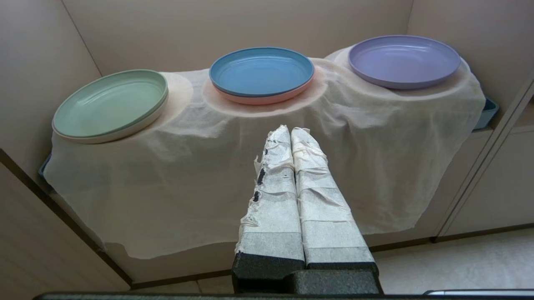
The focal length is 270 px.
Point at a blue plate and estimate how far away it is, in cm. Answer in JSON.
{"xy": [256, 72], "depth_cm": 53.9}
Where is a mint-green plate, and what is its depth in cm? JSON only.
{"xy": [119, 99], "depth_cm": 50.4}
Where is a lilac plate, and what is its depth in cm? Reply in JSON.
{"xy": [401, 61], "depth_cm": 53.9}
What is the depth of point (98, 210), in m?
0.471
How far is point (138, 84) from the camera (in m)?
0.528
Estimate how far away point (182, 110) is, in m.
0.466
